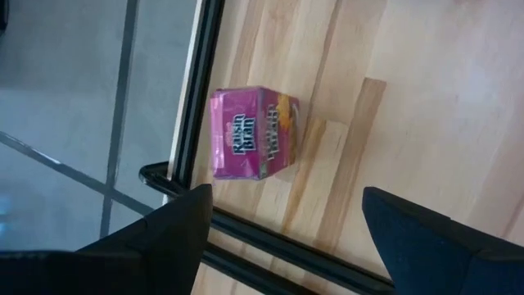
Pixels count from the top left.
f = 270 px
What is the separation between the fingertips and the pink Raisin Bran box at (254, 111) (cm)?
9.9 centimeters.
